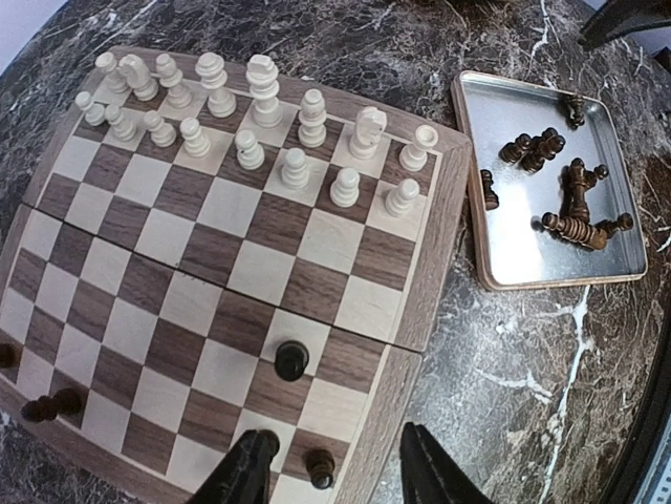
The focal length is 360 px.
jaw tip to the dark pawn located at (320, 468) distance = 0.081 meters
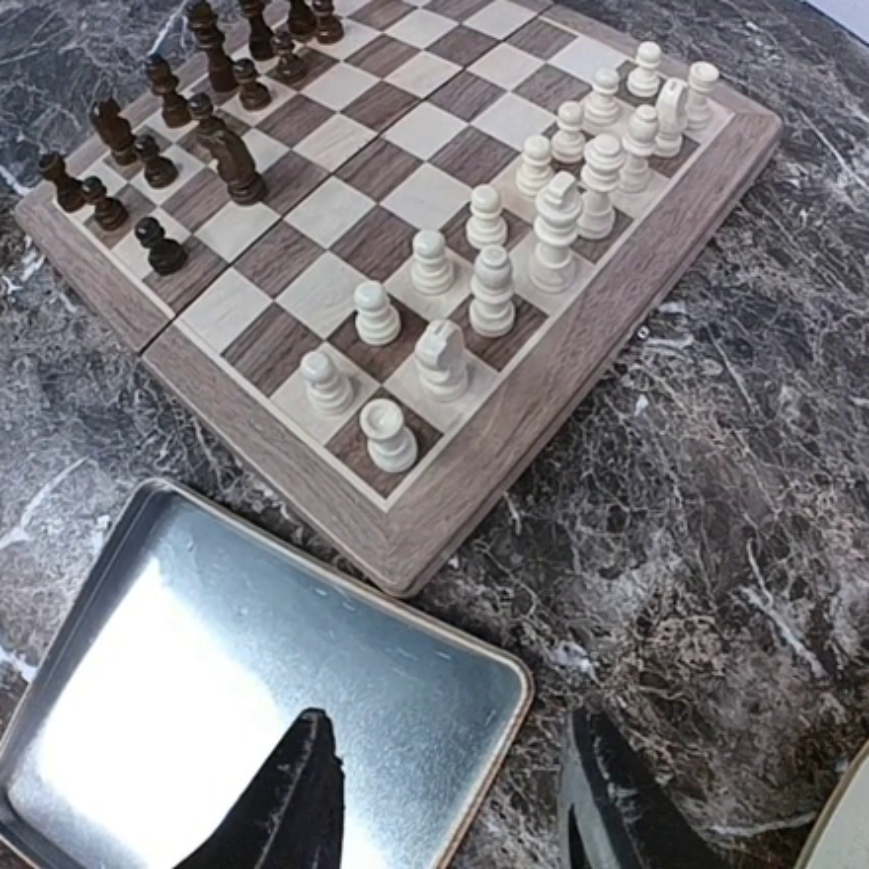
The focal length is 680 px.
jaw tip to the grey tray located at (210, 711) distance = 0.168 meters
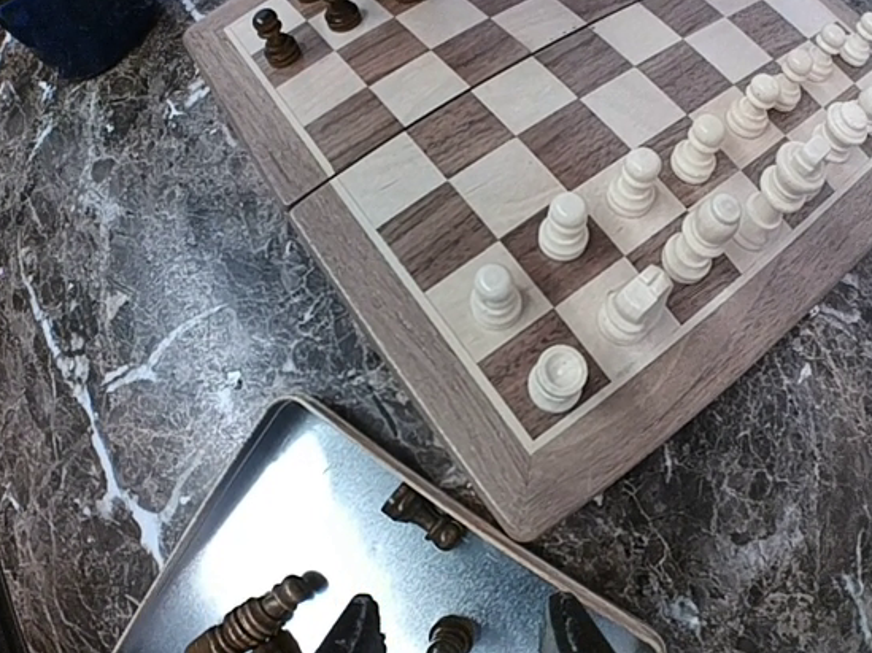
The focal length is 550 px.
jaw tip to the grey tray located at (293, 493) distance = 0.115 meters
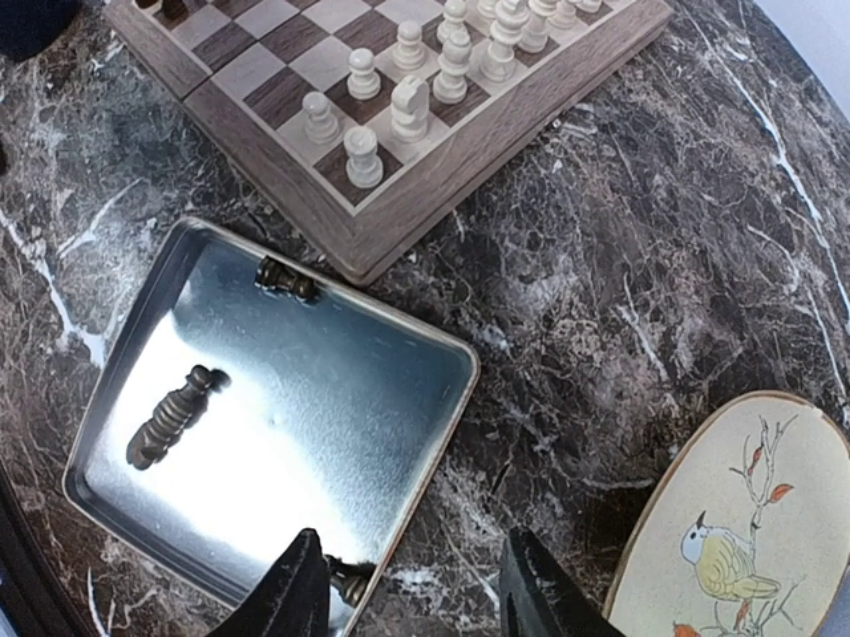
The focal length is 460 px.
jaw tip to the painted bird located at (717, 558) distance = 0.211 meters
